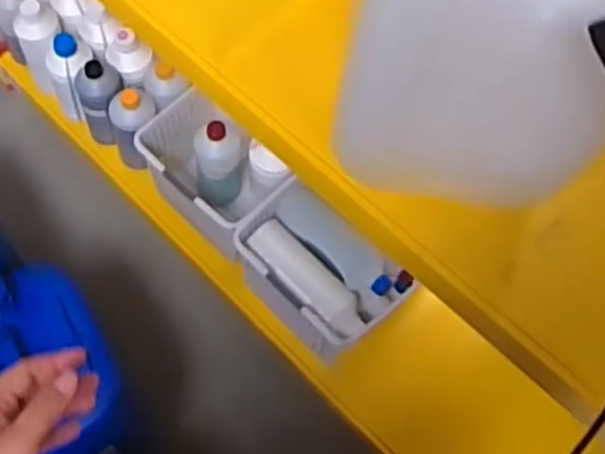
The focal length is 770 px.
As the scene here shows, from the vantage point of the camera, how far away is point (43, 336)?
1112 mm

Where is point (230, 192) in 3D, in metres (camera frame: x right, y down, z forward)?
(-0.144, -0.069, 1.515)

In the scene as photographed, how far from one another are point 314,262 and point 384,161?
65.7cm

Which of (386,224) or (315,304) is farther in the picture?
(315,304)

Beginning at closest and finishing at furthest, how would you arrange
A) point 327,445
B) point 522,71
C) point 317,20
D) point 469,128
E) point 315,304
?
point 522,71, point 469,128, point 317,20, point 315,304, point 327,445

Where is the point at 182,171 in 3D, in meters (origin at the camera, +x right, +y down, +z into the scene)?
(-0.238, -0.111, 1.512)

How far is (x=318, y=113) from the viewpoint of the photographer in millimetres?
811

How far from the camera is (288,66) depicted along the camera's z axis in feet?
2.752

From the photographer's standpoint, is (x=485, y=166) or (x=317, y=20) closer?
(x=485, y=166)

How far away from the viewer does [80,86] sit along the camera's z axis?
1.411 meters

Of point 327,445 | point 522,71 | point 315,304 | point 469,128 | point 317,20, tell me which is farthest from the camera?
point 327,445

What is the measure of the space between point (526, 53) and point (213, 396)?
122.9 centimetres

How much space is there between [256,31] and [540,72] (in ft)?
1.297

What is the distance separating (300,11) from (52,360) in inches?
20.25

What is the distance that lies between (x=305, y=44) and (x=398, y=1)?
1.066 ft

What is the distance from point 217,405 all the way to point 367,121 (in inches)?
43.01

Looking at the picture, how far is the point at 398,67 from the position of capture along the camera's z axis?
0.583 m

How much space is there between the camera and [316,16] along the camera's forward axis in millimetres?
856

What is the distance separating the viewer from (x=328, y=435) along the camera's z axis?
1575mm

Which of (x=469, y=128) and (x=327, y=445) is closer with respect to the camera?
(x=469, y=128)

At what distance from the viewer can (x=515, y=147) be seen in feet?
2.090

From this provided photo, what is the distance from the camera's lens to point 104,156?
1529 millimetres

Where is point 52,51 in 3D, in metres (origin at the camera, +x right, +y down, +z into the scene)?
(-0.475, -0.334, 1.408)
